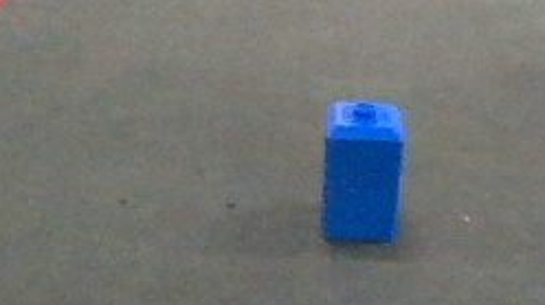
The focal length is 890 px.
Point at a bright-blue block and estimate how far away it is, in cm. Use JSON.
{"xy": [365, 139], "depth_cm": 51.7}
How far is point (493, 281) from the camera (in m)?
0.520
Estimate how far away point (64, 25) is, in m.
0.892
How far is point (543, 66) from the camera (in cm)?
85.4
